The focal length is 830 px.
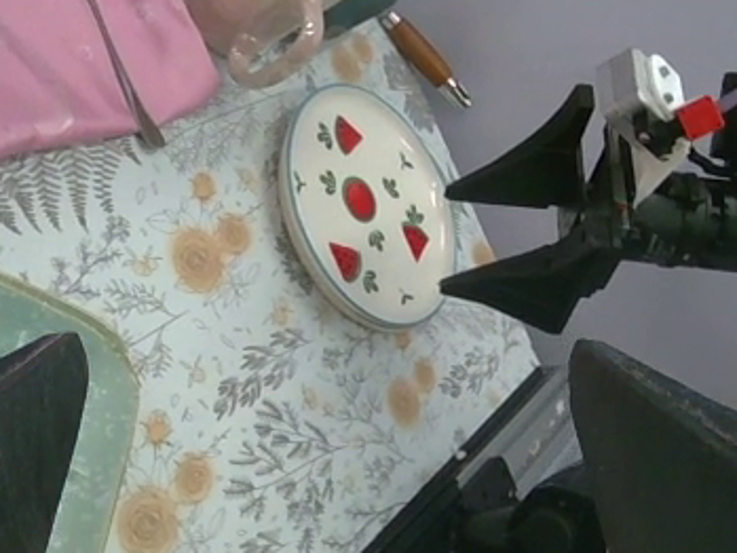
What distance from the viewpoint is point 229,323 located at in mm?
554

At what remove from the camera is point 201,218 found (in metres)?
0.56

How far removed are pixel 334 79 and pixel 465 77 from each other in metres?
0.18

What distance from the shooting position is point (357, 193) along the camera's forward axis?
2.218 feet

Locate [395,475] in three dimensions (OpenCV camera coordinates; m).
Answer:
(0.020, 0.153, 0.641)

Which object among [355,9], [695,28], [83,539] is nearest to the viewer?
[83,539]

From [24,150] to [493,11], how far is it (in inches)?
20.42

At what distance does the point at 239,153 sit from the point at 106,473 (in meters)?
0.27

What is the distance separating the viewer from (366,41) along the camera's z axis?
0.78 m

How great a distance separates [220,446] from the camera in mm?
520

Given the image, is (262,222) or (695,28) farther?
(695,28)

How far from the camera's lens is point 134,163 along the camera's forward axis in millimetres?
529

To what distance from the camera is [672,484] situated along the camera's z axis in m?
0.11

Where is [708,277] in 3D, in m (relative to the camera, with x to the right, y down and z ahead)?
(0.318, 0.001, 0.788)

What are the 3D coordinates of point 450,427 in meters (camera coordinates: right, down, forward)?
(0.069, 0.128, 0.714)

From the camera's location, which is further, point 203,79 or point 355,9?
point 355,9

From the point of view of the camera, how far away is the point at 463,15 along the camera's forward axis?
83.6cm

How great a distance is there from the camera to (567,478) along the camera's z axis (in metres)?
0.61

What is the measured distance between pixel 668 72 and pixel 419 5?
0.46 m

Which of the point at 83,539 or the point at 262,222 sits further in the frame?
the point at 262,222

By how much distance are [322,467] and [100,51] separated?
1.046 ft

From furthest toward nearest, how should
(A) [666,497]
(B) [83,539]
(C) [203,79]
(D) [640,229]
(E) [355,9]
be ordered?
(E) [355,9] > (C) [203,79] > (D) [640,229] > (B) [83,539] > (A) [666,497]

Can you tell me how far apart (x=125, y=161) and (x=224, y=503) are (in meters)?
0.22
